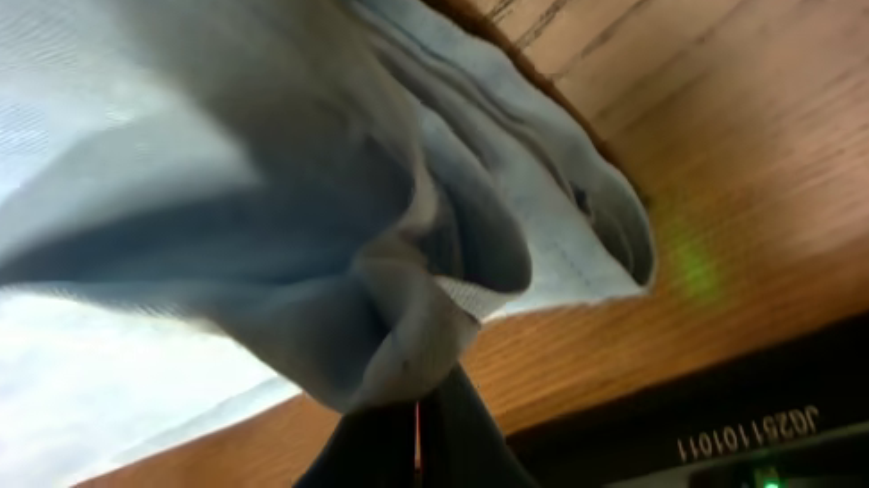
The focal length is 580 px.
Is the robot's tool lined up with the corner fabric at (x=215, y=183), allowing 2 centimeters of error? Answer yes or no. no
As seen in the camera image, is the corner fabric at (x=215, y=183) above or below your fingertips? Above.
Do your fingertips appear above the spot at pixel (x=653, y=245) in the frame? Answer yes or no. No.
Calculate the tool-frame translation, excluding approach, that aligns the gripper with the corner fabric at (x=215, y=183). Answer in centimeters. Left: 3.7 centimeters, up: 2.3 centimeters.
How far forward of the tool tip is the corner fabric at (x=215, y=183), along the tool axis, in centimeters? Approximately 2.5 centimeters.
